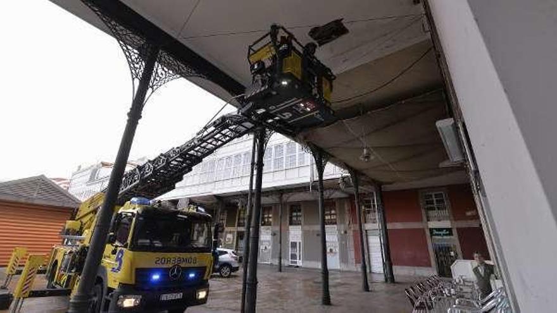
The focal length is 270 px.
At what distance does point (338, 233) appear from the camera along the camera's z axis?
21.5m

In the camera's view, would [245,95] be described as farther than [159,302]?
No

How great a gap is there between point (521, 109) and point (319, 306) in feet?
30.5

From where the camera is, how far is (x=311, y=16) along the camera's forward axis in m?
5.41

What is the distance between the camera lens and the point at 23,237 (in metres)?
13.5

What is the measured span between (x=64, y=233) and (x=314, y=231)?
17334 mm

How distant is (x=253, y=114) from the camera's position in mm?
4766

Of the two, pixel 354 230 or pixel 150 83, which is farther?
pixel 354 230

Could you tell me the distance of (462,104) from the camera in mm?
1807

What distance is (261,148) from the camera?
7.64 meters

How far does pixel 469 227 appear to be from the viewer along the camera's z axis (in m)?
16.2

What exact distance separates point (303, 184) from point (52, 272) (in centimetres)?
1463

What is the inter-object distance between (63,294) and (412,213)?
61.2 ft

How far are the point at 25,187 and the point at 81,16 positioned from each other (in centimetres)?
1364

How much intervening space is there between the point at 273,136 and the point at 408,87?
1637 centimetres

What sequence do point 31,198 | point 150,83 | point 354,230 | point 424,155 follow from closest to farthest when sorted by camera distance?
point 150,83
point 424,155
point 31,198
point 354,230

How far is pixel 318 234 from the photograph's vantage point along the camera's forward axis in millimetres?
22703

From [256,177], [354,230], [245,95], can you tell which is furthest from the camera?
[354,230]

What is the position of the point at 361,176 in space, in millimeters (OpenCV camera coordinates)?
(4568, 1077, 14586)

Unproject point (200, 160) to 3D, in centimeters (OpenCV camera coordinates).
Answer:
(-261, 15, 895)

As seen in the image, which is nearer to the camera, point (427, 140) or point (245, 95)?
point (245, 95)

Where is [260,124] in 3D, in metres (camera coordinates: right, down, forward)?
(-0.38, -0.68, 5.60)

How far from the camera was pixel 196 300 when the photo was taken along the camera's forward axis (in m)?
6.50
